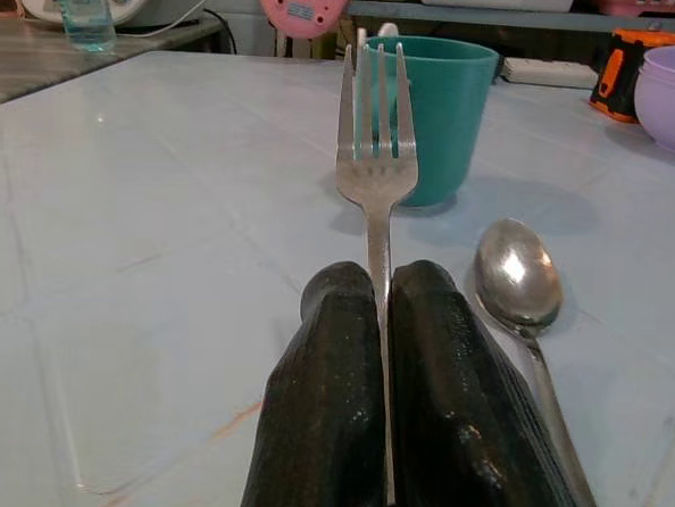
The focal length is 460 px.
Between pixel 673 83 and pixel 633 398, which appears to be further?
pixel 673 83

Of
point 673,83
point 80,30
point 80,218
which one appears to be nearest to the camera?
point 80,218

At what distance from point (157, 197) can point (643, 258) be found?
296mm

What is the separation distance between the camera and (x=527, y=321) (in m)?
0.202

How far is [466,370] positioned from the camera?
6.3 cm

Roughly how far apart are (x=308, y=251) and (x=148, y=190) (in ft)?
0.425

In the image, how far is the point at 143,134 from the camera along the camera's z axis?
403 millimetres

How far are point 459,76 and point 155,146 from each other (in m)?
0.254

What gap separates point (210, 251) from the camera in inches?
9.70

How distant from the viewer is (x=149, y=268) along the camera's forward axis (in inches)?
9.09

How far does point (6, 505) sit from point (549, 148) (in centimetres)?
44.1

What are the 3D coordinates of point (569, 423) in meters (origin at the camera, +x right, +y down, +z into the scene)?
(0.081, 0.059, 0.162)

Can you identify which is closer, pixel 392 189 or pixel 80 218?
pixel 392 189

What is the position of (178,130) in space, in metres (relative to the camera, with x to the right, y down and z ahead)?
(-0.143, -0.112, 0.416)

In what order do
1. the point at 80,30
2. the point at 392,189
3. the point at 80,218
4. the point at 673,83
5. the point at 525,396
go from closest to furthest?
the point at 525,396 → the point at 392,189 → the point at 80,218 → the point at 673,83 → the point at 80,30

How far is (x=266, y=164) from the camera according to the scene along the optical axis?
1.159ft

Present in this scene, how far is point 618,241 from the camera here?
0.279m

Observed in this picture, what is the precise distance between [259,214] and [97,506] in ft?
0.591

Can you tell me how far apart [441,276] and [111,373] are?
14.4 cm

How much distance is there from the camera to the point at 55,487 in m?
0.139

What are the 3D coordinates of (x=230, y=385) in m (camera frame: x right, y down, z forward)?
(-0.040, 0.050, 0.174)

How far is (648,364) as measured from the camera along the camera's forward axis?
192mm
